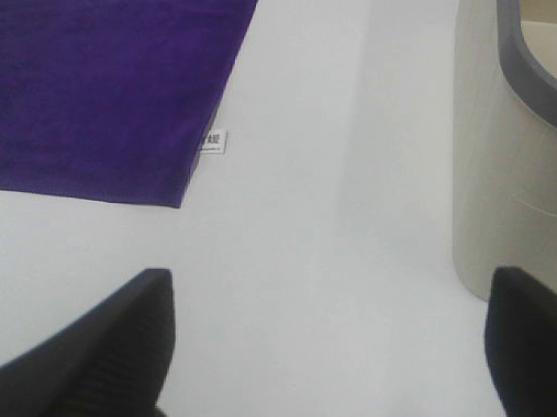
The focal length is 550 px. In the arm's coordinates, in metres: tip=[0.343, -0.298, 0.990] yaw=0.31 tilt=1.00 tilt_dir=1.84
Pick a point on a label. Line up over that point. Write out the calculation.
Label: pixel (211, 141)
Spot straight below the gripper: below the picture
Offset right in the picture ≈ -0.080 m
Offset up in the picture ≈ 0.252 m
Picture right, in the arm's axes = (cos(yaw), sin(yaw)) = (cos(0.31), sin(0.31)) = (0.952, 0.305)
Picture up, in the arm's axes = (-sin(yaw), cos(yaw)) = (-0.305, 0.952)
Move = offset right × picture right + offset up × picture up = -0.080 × (0.952, 0.305) + 0.252 × (-0.305, 0.952) = (-0.153, 0.216) m
Target = tip + move = (0.343, -0.298) + (-0.153, 0.216) = (0.190, -0.082) m
Length of the move = √((-0.153)² + 0.216²) = 0.265 m
Already lined up (within 0.02 m)? 0.265 ≥ 0.02, so no
